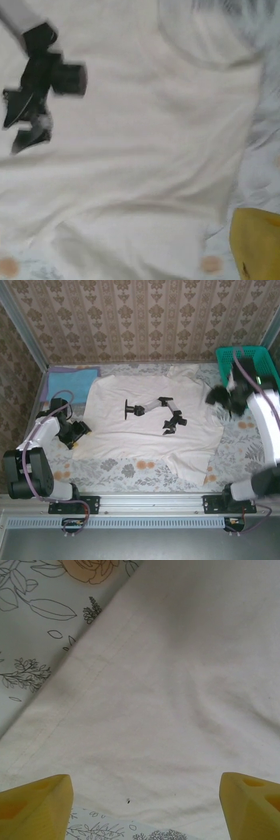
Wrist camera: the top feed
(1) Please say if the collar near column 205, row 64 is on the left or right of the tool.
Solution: Right
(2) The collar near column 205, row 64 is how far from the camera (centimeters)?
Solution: 30.1 cm
